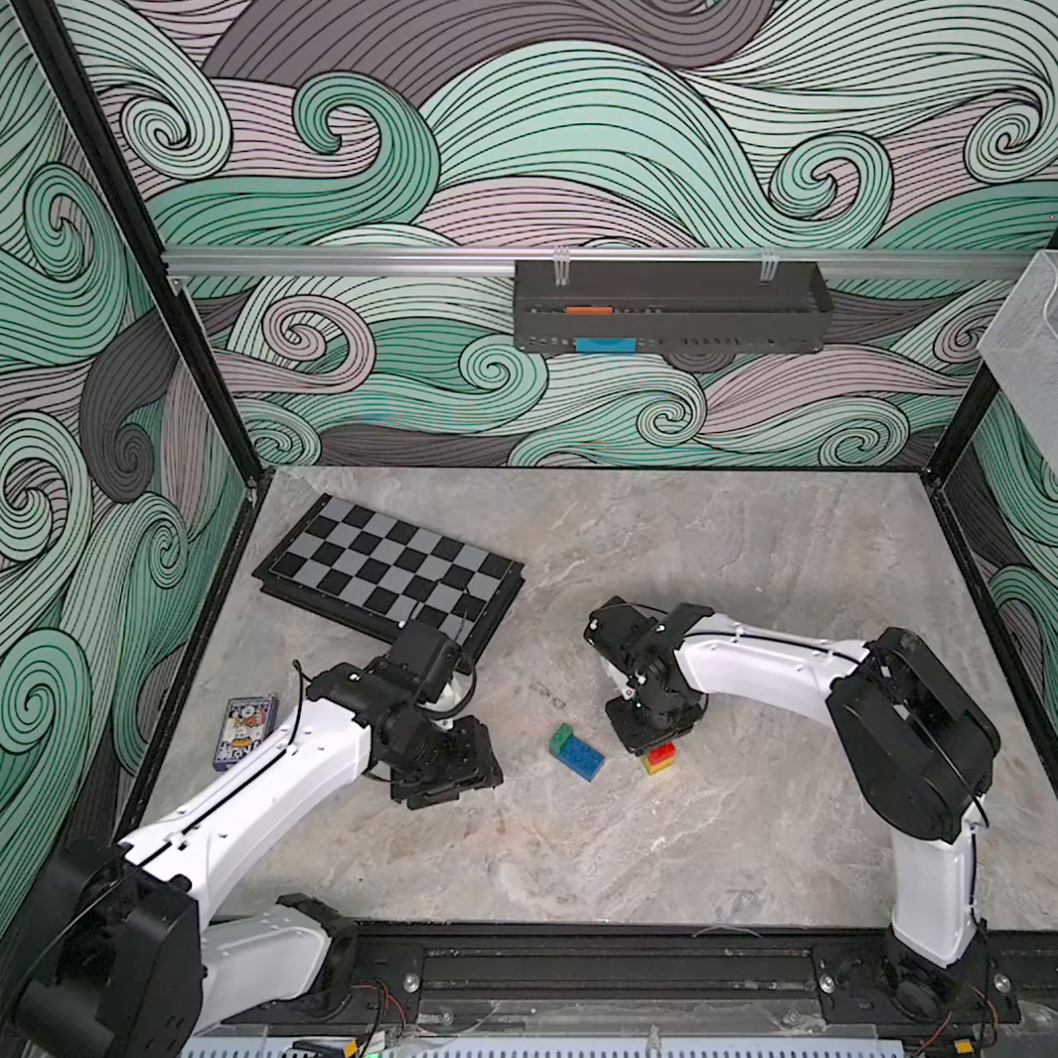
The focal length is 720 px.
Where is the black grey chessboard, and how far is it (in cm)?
(403, 584), 103.5 cm
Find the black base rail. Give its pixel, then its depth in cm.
(424, 980), 75.6 cm
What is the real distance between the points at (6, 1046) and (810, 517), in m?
1.190
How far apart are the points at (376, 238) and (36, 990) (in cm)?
85.4
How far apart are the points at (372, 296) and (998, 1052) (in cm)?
114.8
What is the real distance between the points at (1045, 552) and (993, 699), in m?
0.226
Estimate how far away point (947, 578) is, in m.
1.095
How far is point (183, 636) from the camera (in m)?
1.070
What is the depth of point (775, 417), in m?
1.204
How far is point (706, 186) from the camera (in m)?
0.913
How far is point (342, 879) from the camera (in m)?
0.821
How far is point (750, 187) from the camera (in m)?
0.913
